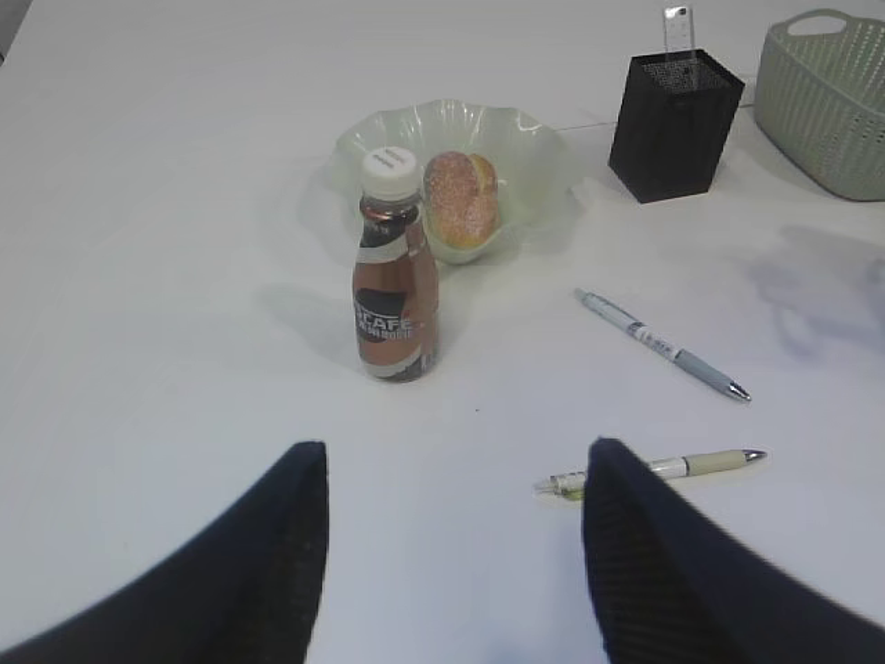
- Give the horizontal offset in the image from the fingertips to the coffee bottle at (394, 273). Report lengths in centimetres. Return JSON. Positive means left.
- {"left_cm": 3.4}
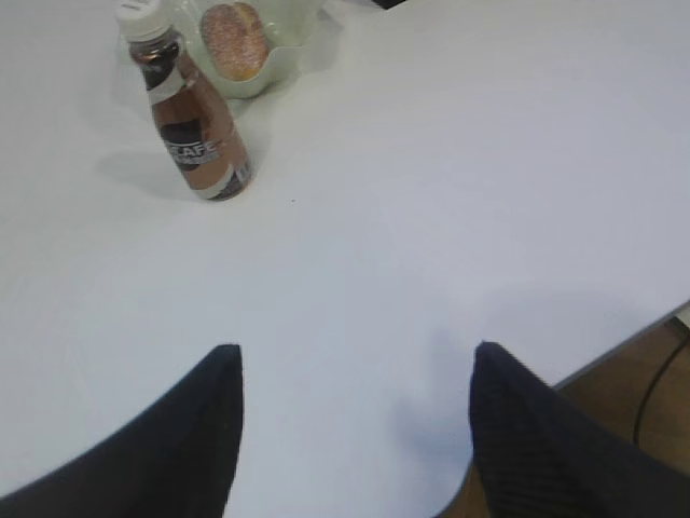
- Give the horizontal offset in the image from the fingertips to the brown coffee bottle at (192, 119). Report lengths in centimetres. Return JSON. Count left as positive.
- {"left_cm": 11.8}
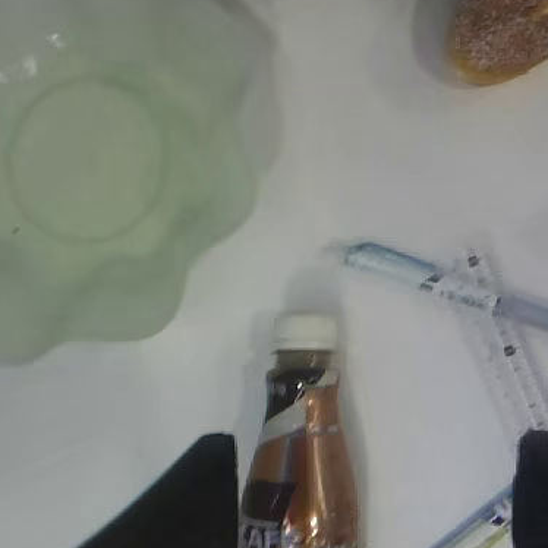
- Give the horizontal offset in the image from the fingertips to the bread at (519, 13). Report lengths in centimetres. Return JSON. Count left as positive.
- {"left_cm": -6.9}
